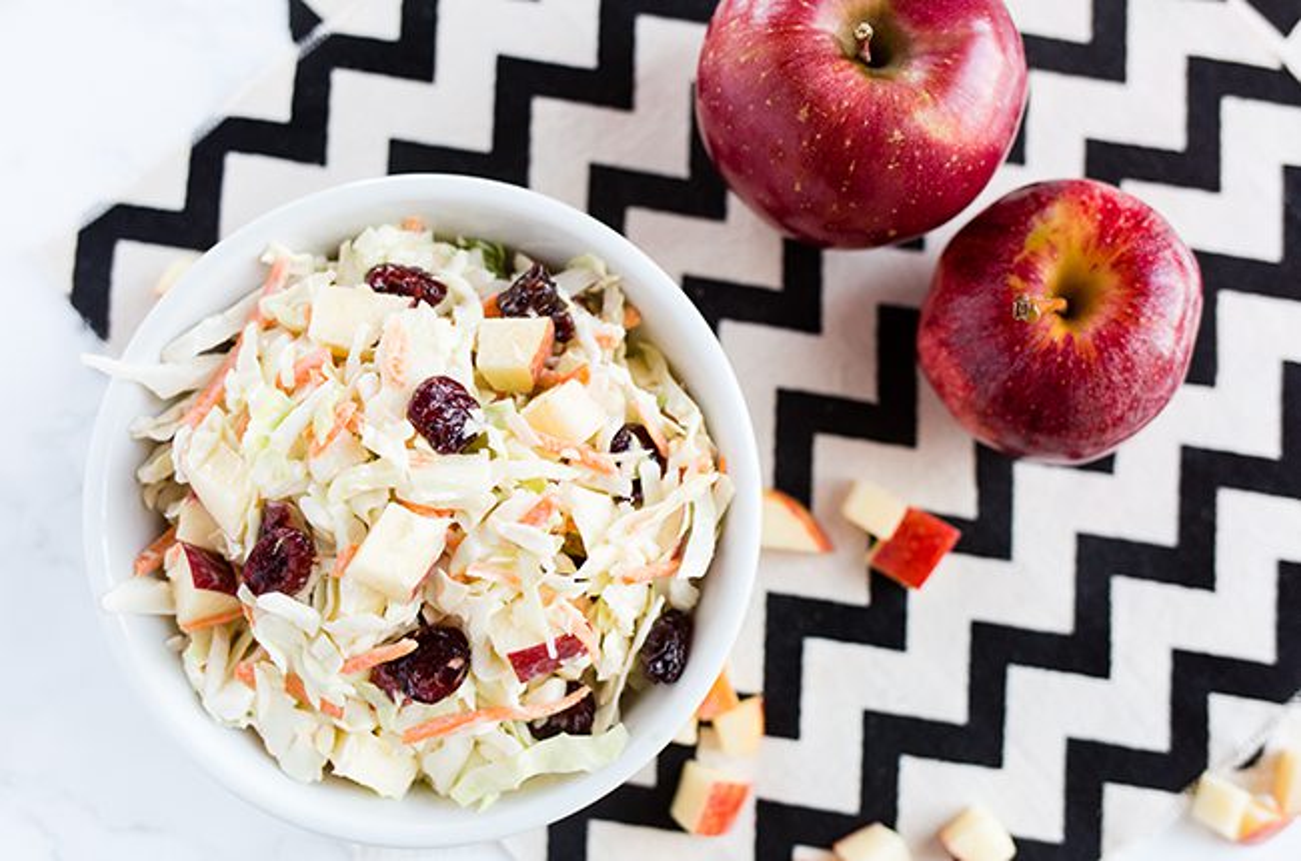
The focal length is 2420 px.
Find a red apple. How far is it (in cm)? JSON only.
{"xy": [1061, 321], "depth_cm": 59.0}
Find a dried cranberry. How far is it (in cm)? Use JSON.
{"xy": [427, 667], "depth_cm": 52.9}
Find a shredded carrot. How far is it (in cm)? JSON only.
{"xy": [489, 717], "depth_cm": 53.5}
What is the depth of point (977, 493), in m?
0.629
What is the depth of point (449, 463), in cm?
52.4
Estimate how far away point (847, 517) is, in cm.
62.4
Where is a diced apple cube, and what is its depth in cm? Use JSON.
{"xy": [399, 551], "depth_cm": 51.8}
